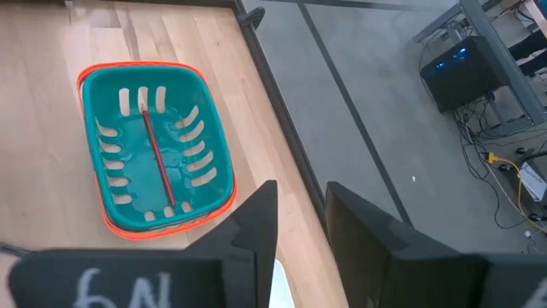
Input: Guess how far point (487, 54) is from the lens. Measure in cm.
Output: roughly 226.5 cm
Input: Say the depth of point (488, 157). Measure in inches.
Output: roughly 106.9 in
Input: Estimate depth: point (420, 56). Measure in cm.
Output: roughly 280.1 cm
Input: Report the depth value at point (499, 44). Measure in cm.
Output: roughly 227.9 cm
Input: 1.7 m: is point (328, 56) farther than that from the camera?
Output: yes
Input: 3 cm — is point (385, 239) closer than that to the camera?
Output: no
